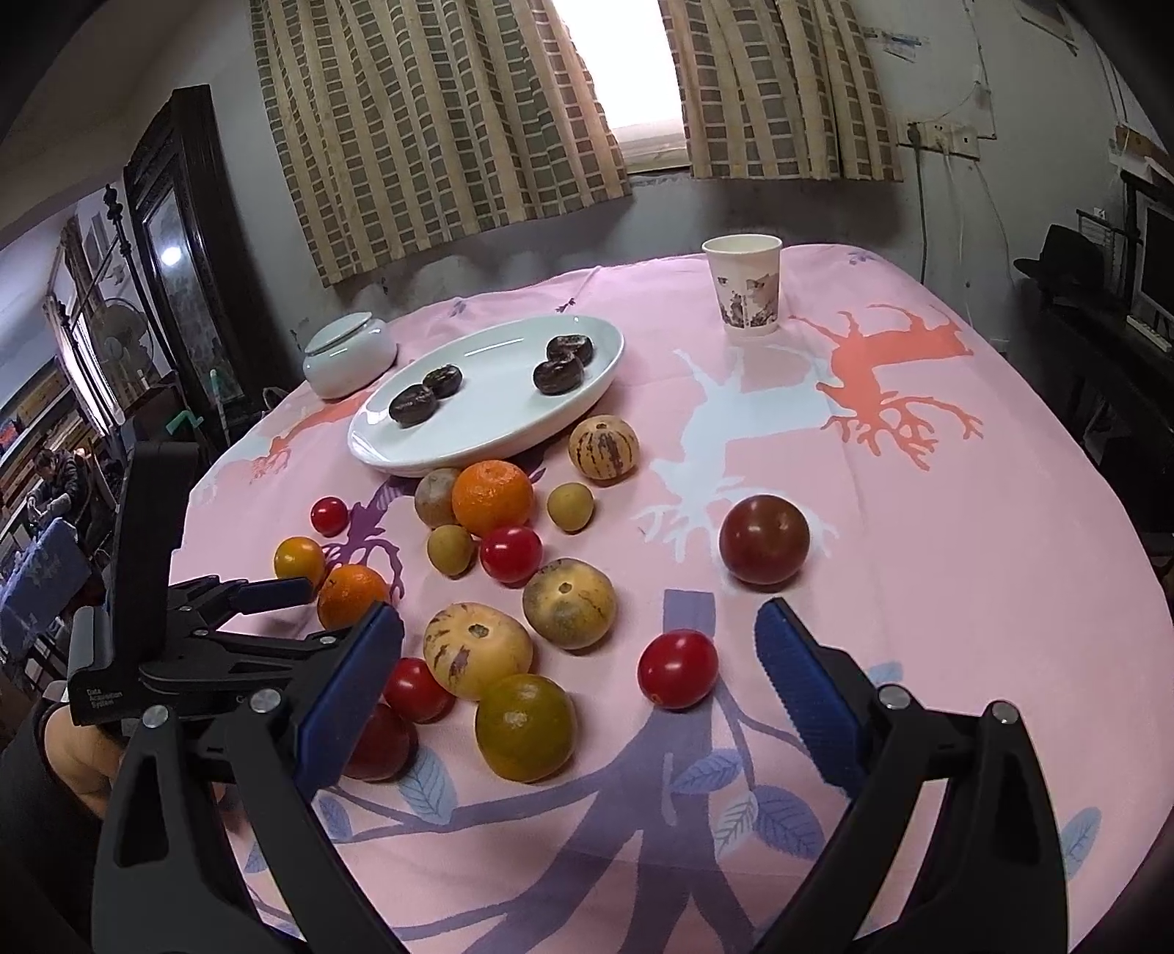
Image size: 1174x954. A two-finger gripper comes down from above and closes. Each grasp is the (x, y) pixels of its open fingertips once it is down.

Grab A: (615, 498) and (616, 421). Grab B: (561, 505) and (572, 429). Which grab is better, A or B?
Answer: A

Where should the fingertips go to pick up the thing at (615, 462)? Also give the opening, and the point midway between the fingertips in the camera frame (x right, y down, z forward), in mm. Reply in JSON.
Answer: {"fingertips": [[557, 470], [655, 444]], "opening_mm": 62, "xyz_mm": [15, -13, 278]}

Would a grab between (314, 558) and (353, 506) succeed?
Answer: No

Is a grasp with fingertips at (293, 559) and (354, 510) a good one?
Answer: No

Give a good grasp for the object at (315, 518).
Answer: [[310, 543], [350, 495]]

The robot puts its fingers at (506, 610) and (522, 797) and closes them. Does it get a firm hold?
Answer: Yes

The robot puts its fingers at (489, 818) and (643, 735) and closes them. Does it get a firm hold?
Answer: No

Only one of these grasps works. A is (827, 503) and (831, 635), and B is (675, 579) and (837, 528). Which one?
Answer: B

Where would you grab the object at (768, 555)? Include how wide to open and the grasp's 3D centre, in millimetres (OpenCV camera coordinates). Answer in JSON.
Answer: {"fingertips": [[686, 543], [842, 565]], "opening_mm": 75, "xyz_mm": [83, 35, 193]}

